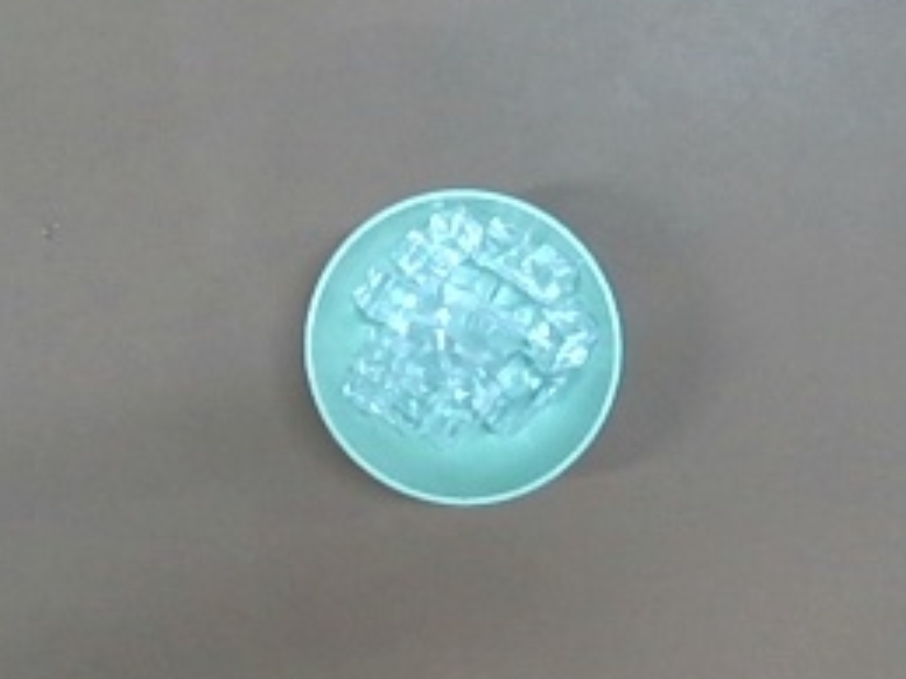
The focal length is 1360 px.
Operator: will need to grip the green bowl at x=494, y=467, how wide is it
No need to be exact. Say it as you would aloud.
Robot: five inches
